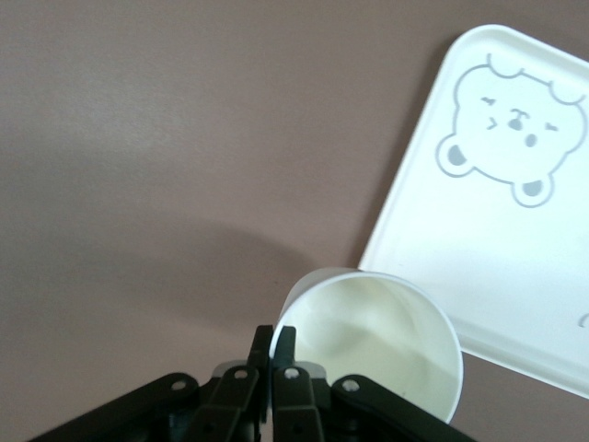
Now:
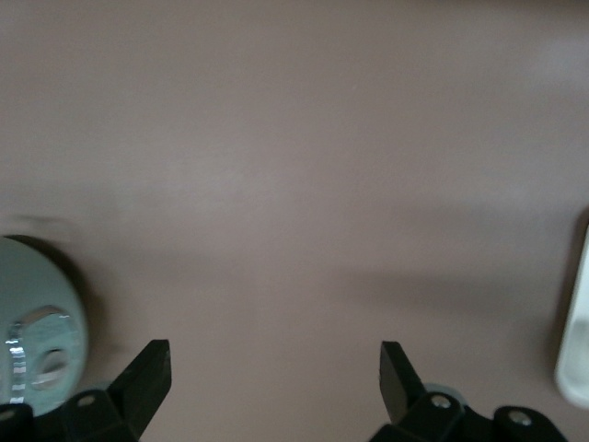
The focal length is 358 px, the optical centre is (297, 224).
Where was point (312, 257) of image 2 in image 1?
[18, 22]
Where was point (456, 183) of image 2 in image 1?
out of view
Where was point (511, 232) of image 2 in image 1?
[337, 54]
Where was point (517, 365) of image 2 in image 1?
[307, 261]
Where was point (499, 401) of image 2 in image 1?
[270, 313]
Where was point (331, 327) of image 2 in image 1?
[33, 149]
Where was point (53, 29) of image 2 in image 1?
out of view
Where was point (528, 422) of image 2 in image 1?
on the gripper
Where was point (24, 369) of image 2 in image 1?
out of view
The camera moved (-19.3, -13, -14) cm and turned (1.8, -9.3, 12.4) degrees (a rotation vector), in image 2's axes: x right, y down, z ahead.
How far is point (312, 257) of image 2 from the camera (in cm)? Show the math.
Match in image 1: (18, 22)
Lens distortion: small
Corrected for the turn = (18, 22) rotated by (-1.8, 9.3, -12.4) degrees = (74, 108)
Parallax in x = 74 - 312 = -238 px
Pixels from centre = 74 - 297 = -223 px
Depth = (focal length * move right - pixels from centre * move ahead) / parallax = (358 * (-19.3) - (-223) * (-14)) / (-238) = (-6909.4 - 3122) / (-238) = -10031.4 / (-238) = 42.1 cm
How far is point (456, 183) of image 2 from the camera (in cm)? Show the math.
Match in image 1: out of view, so can't triangulate
Estimated depth ~ 39.4 cm
